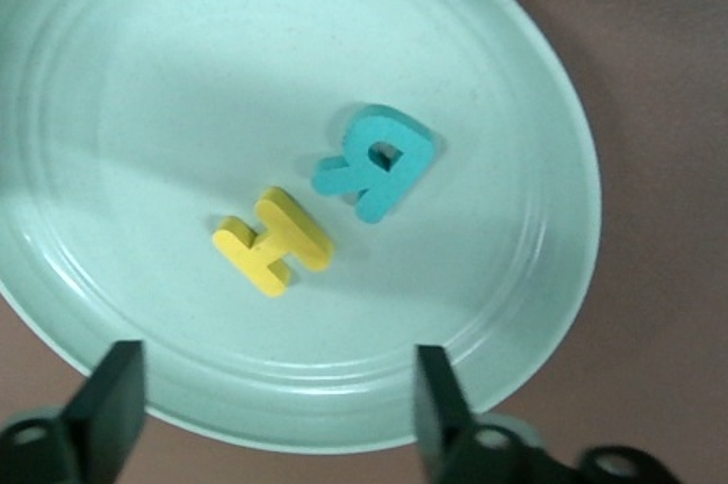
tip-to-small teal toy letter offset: right: 31 millimetres, up: 59 millimetres, forward: 34 millimetres
